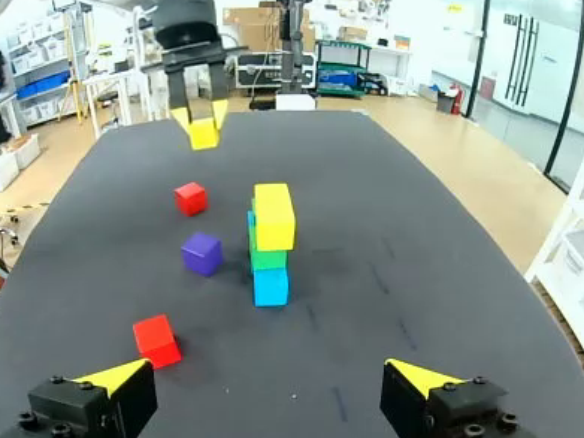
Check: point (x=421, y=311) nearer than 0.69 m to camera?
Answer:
Yes.
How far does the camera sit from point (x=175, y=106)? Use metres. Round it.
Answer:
0.35
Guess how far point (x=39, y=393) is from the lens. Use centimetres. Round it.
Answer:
5
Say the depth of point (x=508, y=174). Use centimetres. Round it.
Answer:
257
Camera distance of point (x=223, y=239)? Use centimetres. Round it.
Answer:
37
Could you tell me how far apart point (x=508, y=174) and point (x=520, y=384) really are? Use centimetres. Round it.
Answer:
309
